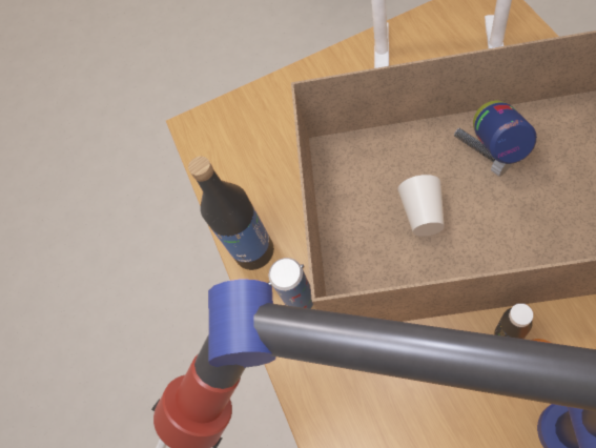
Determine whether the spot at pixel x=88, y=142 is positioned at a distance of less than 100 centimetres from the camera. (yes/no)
No
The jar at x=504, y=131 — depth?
Approximately 88.1 centimetres
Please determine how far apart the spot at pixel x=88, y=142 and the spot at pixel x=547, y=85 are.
Approximately 187.2 centimetres
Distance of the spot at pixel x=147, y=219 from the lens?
Approximately 210.7 centimetres
